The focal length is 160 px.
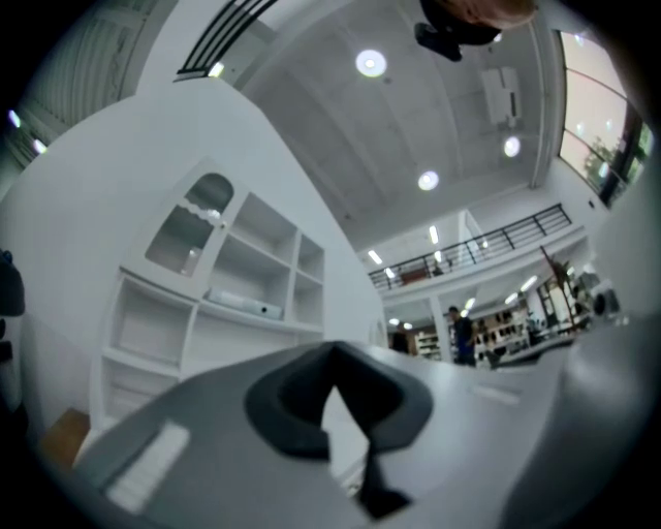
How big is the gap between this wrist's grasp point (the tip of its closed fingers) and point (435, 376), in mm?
72

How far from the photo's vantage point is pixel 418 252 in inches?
225.52

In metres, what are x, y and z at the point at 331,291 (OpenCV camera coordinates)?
(-0.014, 0.281, 1.605)

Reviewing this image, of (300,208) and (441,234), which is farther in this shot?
(441,234)

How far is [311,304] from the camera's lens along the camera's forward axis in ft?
3.467

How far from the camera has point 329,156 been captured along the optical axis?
4.218m

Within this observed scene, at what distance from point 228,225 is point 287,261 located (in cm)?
40.1

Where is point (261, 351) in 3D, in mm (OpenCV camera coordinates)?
(-401, 494, 773)

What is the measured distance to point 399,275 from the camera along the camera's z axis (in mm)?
5167

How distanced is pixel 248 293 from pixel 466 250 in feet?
20.178

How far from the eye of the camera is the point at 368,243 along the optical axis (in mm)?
5880

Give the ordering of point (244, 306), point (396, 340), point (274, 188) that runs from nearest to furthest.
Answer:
point (244, 306) < point (274, 188) < point (396, 340)

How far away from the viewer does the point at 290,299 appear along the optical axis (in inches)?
31.39

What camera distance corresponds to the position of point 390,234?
218.89 inches

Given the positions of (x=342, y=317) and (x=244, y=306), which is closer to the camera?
(x=244, y=306)

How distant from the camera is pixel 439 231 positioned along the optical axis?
18.284 feet

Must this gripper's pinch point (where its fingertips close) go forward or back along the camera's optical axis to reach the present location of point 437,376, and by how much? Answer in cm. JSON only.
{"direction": "back", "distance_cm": 6.4}

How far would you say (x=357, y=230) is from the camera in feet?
20.678

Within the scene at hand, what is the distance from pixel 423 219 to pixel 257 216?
226.53 inches

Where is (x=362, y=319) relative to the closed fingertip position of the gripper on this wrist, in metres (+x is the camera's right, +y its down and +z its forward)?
(0.391, 0.687, 1.902)

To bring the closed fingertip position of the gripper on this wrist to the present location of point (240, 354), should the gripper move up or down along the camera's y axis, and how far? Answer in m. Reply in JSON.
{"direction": "down", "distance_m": 0.411}

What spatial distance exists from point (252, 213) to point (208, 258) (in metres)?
0.503

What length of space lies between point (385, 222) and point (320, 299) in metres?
5.588

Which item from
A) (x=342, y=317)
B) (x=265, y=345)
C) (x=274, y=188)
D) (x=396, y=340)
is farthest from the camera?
(x=396, y=340)

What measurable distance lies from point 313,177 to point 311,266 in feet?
15.380

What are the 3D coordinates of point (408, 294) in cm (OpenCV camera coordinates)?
(237.9, 93.9, 453.7)

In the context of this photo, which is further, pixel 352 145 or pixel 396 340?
pixel 352 145
